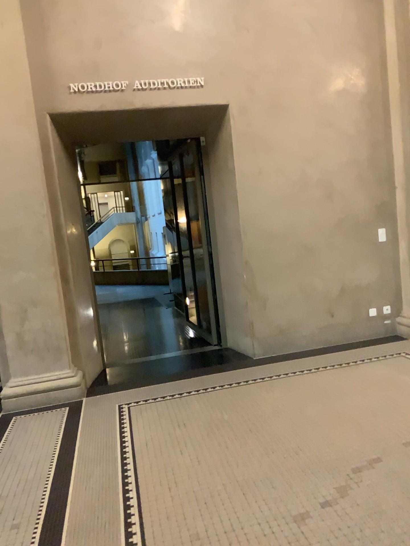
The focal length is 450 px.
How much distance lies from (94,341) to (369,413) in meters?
2.87

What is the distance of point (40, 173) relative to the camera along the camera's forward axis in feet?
13.9

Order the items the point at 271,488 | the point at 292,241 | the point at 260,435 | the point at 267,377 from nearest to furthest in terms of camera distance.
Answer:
the point at 271,488 < the point at 260,435 < the point at 267,377 < the point at 292,241

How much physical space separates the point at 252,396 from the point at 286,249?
69.5 inches

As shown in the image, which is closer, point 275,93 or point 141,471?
point 141,471

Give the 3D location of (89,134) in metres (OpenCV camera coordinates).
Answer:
(-1.25, -1.46, 4.96)

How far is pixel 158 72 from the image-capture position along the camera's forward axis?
14.7 feet

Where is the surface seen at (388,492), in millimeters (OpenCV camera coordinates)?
(980, 1199, 2398)

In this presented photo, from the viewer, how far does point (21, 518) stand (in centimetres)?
251

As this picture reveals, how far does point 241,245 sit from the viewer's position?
15.8 feet

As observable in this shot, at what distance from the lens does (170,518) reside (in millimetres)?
2393

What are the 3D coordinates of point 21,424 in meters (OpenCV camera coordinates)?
(-1.51, 1.31, 3.74)

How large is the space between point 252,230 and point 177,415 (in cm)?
211

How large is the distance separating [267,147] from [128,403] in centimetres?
293

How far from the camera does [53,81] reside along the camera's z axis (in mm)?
4270

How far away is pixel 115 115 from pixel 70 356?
94.8 inches

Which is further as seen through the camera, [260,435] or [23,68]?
[23,68]

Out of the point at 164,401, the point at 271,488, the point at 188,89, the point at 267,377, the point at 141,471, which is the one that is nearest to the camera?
the point at 271,488

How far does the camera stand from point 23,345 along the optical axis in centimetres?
426

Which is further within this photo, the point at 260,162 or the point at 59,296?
the point at 260,162

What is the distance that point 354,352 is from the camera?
4738 millimetres

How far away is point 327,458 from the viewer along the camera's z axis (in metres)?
2.78

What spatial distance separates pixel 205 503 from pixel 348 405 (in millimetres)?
1502
